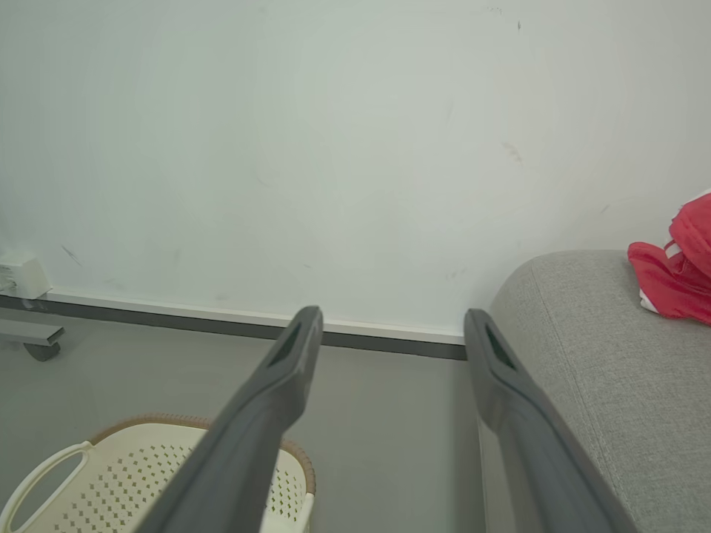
- distance from camera to the spot at pixel <20, 55>: 65.7 cm.
- depth of the grey sofa at <702, 414>: 20.3 cm.
- the spot at pixel <335, 297> distance from the grey sofa at <702, 414>: 61.2 cm.
- the spot at pixel <373, 463> z-depth: 55.5 cm.
- the spot at pixel <165, 20> distance from viewpoint: 57.6 cm.
- closest between the spot at pixel <335, 297> and the spot at pixel <627, 399>: The spot at pixel <627, 399>.
- nearer of the spot at pixel <211, 275> and the spot at pixel <384, 257>: The spot at pixel <384, 257>.
- range the spot at pixel <20, 55> to the spot at pixel <373, 463>: 90.6 cm.
